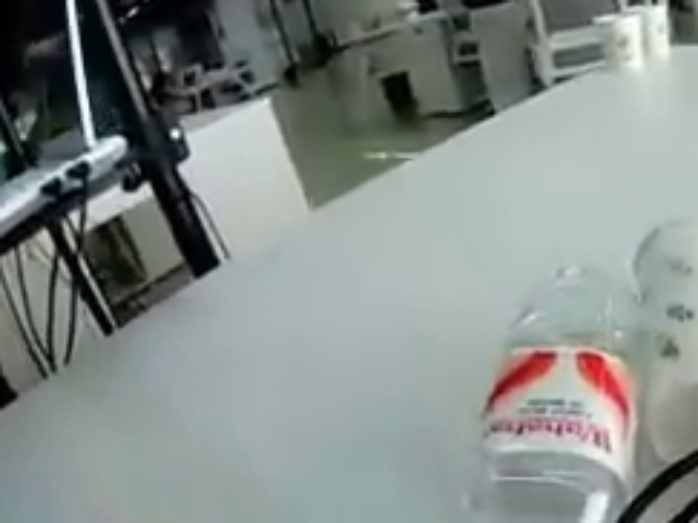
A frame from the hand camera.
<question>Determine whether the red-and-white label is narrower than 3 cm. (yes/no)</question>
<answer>no</answer>
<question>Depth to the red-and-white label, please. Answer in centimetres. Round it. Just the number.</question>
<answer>18</answer>
